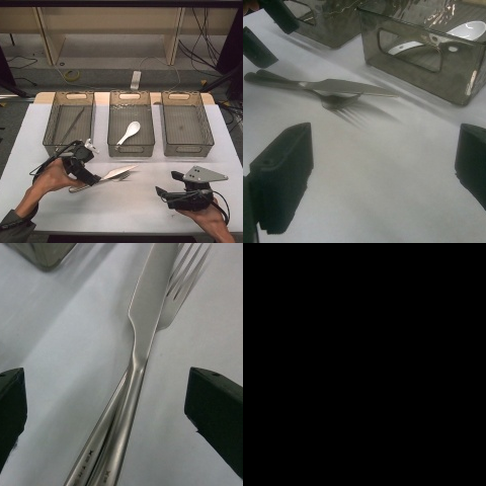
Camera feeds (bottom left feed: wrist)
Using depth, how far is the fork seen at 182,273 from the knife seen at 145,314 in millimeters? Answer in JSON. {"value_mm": 53}
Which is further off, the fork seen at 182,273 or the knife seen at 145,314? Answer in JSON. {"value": "fork"}
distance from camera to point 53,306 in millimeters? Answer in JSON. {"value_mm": 155}
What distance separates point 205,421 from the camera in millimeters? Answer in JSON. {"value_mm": 90}
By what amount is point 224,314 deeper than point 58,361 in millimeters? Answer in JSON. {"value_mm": 23}
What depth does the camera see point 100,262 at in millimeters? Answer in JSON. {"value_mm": 165}
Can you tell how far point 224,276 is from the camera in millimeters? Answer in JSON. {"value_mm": 177}
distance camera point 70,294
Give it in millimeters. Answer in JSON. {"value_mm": 158}
